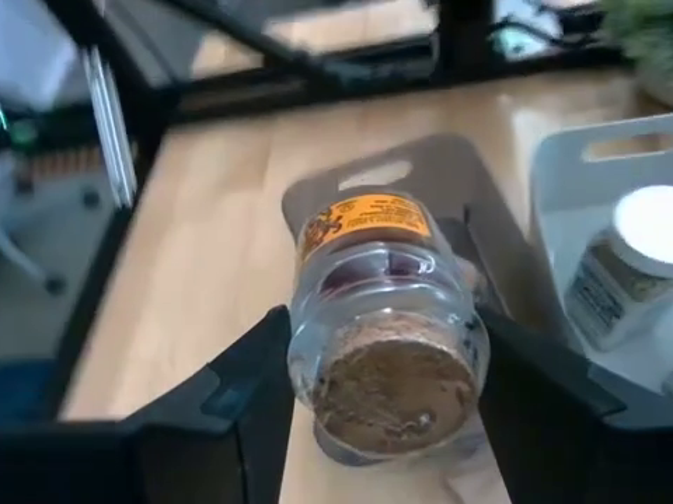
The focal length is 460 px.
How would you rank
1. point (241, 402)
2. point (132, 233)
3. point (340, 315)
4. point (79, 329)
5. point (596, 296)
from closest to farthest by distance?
1. point (241, 402)
2. point (340, 315)
3. point (596, 296)
4. point (79, 329)
5. point (132, 233)

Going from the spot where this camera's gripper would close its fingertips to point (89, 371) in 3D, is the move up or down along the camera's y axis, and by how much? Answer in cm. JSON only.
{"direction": "down", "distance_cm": 8.4}

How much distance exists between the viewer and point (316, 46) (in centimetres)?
57.8

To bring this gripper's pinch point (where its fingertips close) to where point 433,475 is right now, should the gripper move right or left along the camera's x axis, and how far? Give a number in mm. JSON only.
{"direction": "right", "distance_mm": 49}

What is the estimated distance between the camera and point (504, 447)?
0.086m

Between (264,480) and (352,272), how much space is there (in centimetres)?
4.1

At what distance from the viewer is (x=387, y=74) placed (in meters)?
0.480

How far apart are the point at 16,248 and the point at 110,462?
69.69 inches

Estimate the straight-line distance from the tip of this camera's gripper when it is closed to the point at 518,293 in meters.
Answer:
0.243

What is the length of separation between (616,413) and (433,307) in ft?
0.116

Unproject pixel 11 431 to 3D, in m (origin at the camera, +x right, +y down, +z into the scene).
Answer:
(-0.026, 0.014, 0.036)

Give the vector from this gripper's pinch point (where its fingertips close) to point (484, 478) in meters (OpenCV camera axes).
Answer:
(0.077, 0.116, 0.159)

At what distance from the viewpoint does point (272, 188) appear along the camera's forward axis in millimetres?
451

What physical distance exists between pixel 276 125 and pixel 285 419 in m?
0.458

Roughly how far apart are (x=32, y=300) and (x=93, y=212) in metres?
0.344

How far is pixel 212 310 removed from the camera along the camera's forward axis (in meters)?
0.390

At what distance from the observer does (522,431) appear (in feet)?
0.257

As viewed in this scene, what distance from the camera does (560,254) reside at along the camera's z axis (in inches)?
13.14

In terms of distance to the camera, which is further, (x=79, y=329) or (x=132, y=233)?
(x=132, y=233)

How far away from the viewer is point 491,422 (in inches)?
3.57

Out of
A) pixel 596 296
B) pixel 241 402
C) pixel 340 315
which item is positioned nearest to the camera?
pixel 241 402

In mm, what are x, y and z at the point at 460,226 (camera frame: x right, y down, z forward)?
(100, -21, 366)

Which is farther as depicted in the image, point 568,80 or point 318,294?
point 568,80

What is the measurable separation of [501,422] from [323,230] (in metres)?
0.056

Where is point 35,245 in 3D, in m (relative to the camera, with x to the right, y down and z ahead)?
(-1.025, -0.022, 1.540)

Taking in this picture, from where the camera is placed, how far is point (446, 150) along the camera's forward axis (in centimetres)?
33.7
